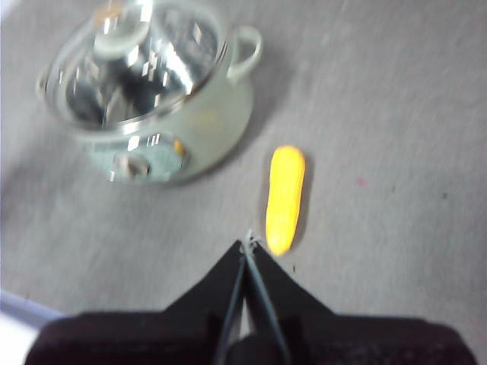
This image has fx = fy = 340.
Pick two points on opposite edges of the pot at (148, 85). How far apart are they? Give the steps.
Physical size ≈ 25.9 cm
Opposite edges: (40, 90), (252, 90)
Size in the image = 252 - 40 = 212 px
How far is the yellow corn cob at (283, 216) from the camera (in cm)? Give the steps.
Physical size ≈ 13.2 cm
Opposite edges: (280, 254), (289, 146)
Size in the image = √((289 - 280)² + (254 - 146)²) = 108 px
Depth = focal length × physical size / size in the image = 340 × 13.2 / 108 = 41.6 cm
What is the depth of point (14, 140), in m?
0.593
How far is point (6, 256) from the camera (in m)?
0.477
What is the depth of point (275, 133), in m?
0.475
